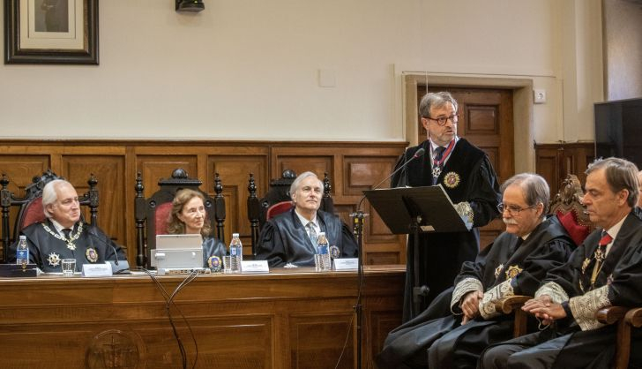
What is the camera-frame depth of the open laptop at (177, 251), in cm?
453.5
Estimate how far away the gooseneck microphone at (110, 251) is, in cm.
532.4
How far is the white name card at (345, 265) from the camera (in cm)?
466.0
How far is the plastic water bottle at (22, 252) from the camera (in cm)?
458.6
